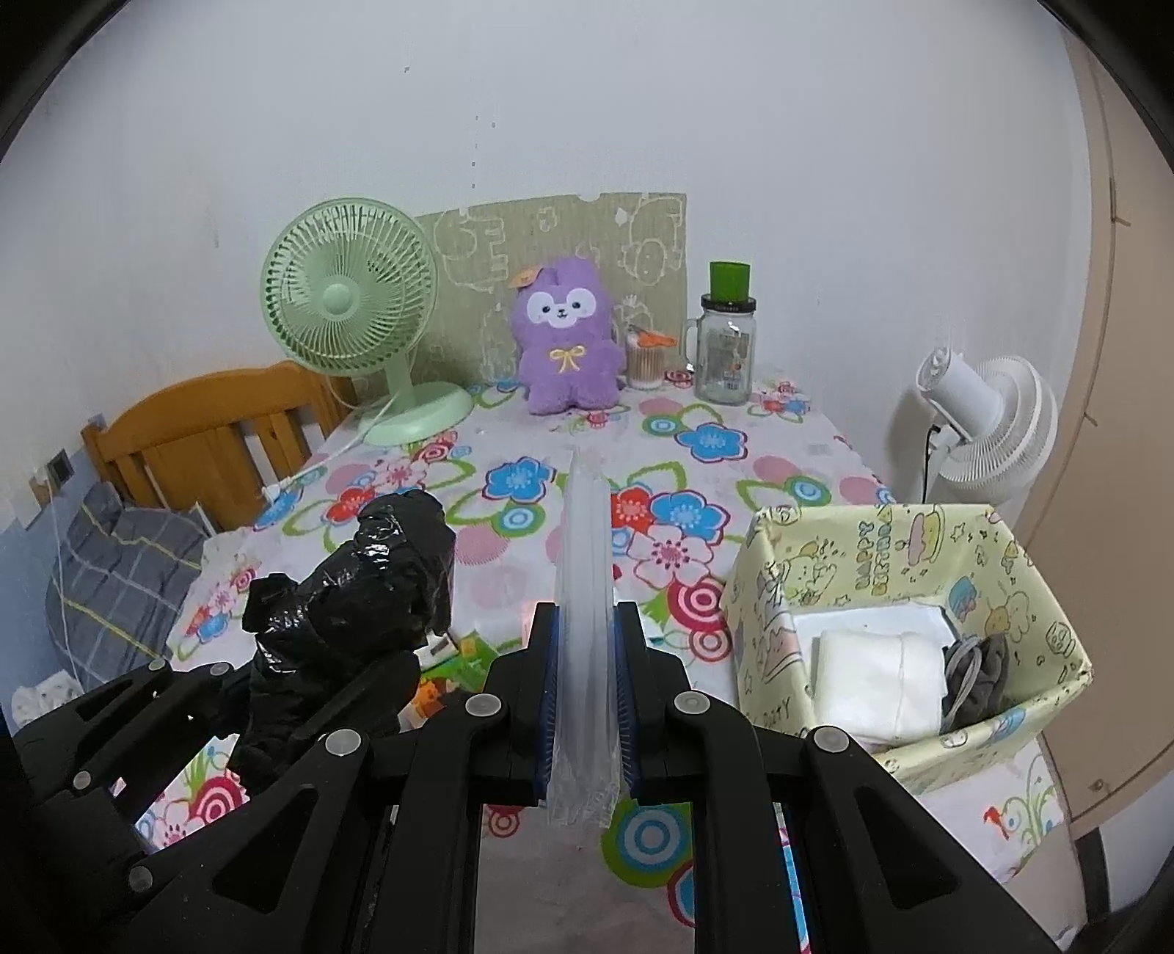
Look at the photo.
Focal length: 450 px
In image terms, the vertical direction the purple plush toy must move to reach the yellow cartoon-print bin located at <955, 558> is down.
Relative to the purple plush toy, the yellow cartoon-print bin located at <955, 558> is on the right in the image.
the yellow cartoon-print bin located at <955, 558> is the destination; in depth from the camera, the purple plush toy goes closer
